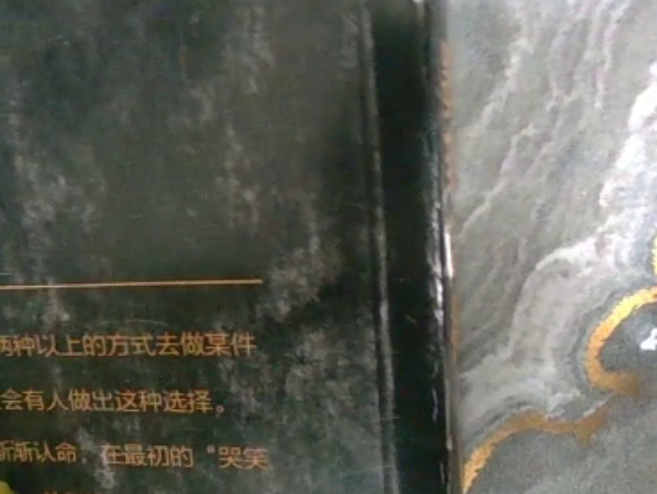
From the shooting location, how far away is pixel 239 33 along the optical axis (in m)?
0.082

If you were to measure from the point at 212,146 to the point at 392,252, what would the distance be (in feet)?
0.083

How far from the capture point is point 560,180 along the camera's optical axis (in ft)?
0.275

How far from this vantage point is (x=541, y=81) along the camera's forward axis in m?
0.082

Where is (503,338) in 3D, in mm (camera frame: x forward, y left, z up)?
(89, -22, -12)

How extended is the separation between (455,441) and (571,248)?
0.030 meters

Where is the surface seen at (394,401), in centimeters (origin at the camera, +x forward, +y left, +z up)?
(8.9, -0.8, -2.0)

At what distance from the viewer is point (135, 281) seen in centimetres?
9.1

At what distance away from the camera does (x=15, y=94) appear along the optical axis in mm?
88

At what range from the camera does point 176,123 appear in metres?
0.086

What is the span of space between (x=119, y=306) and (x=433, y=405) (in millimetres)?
42

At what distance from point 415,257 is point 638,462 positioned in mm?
40

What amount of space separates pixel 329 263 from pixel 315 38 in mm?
27

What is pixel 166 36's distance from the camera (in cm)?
8.4

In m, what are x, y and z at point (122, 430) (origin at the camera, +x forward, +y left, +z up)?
(0.096, 0.028, -0.025)

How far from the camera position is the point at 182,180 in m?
0.087

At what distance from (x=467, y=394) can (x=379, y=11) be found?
4.9 centimetres

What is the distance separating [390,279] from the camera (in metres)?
0.086
